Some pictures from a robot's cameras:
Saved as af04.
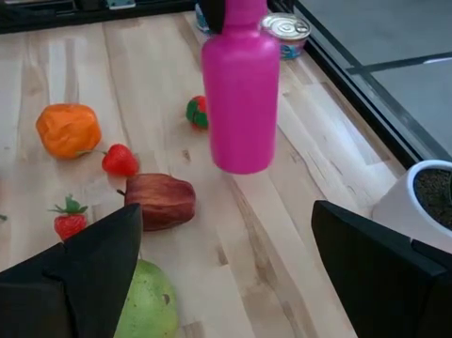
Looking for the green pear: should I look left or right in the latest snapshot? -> Left
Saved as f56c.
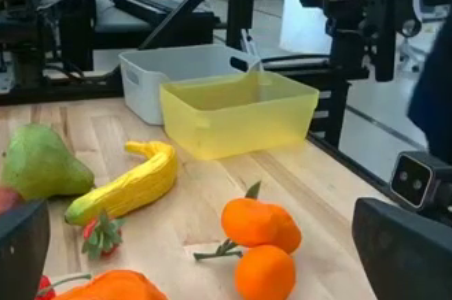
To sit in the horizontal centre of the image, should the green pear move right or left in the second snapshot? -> Right
